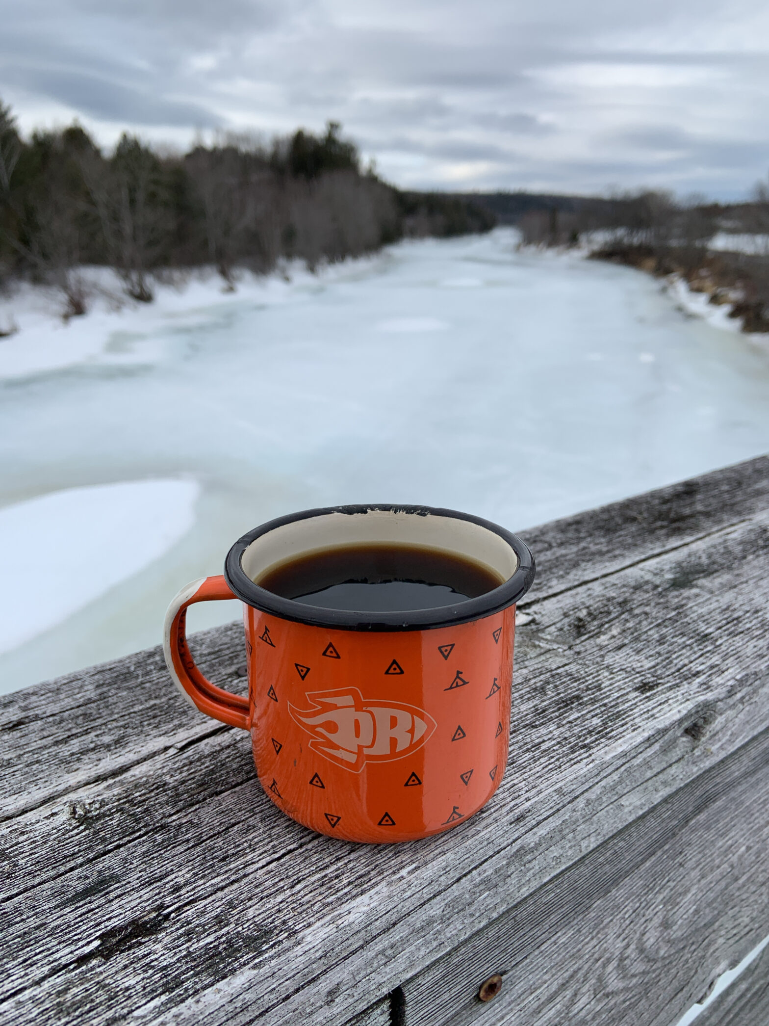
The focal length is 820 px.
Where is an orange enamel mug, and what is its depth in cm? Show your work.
Pixel: (367, 678)
Opposite edges: (244, 537), (478, 807)
Size in the image = √((478 - 244)² + (807 - 537)²) = 357 px
True size ≈ 10.2 cm
Distance = focal length × true size / size in the image = 820 × 10.2 / 357 = 23.4 cm
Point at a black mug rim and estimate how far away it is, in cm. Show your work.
Pixel: (366, 617)
Opposite edges: (224, 577), (532, 580)
Size in the image = √((532 - 224)² + (580 - 577)²) = 308 px
True size ≈ 8.2 cm
Distance = focal length × true size / size in the image = 820 × 8.2 / 308 = 21.8 cm
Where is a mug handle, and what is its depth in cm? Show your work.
Pixel: (186, 662)
Opposite edges: (184, 588), (218, 719)
Size in the image = √((218 - 184)² + (719 - 588)²) = 135 px
True size ≈ 4.3 cm
Distance = focal length × true size / size in the image = 820 × 4.3 / 135 = 26.1 cm
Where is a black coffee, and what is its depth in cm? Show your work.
Pixel: (379, 578)
Opposite edges: (256, 582), (500, 578)
Size in the image = √((500 - 256)² + (582 - 578)²) = 244 px
True size ≈ 7.9 cm
Distance = focal length × true size / size in the image = 820 × 7.9 / 244 = 26.5 cm
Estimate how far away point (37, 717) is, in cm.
31.6
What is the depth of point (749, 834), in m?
0.37
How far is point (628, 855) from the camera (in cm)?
31.7
